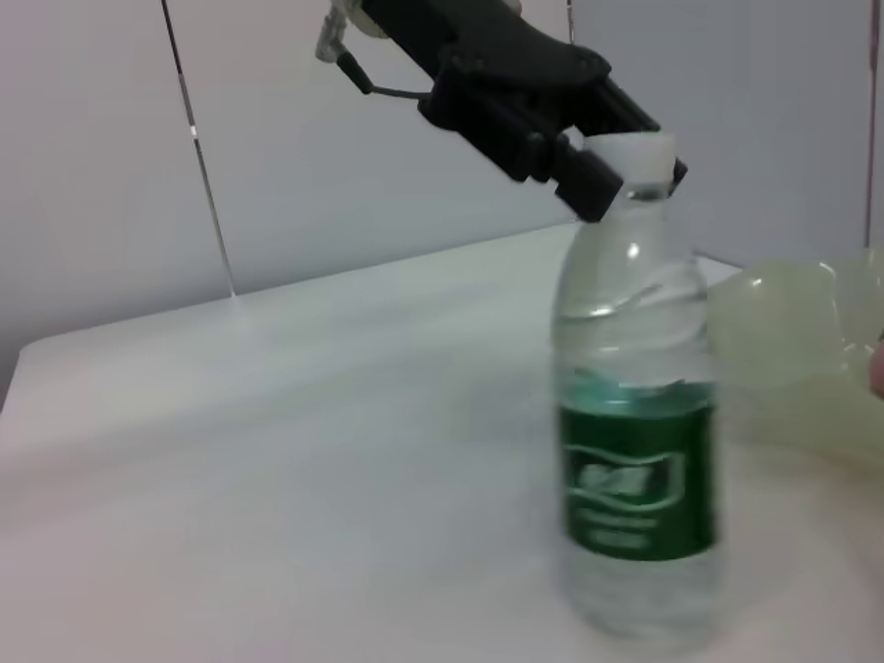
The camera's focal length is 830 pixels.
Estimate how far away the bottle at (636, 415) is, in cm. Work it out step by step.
Real size ≈ 19.1 cm
Edges: (623, 135), (647, 636)
Size in pixels = √((647 - 623)² + (636 - 135)²) = 502 px
Depth = focal length · real size / size in pixels = 830 · 19.1 / 502 = 31.6 cm
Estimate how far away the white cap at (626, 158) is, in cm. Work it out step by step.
Real size ≈ 2.8 cm
Edges: (600, 158), (676, 158)
Size in pixels = 676 - 600 = 76 px
Depth = focal length · real size / size in pixels = 830 · 2.8 / 76 = 30.6 cm
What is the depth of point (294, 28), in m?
0.804
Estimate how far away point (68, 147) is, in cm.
77.5
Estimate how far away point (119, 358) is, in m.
0.712
